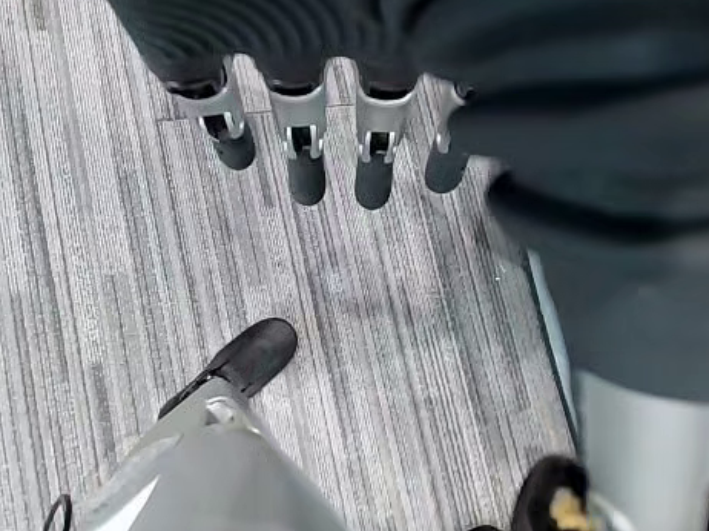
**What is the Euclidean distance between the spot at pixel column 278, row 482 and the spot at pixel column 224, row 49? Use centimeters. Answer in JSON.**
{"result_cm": 13.5}

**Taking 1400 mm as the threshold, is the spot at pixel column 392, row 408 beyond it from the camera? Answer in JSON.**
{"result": false}

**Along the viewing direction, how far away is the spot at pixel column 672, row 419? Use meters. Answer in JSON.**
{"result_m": 0.096}

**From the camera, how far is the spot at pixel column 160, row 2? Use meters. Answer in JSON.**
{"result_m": 0.065}

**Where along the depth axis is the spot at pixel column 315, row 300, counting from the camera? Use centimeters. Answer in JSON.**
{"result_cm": 57.5}

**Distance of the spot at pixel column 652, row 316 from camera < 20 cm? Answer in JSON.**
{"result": true}

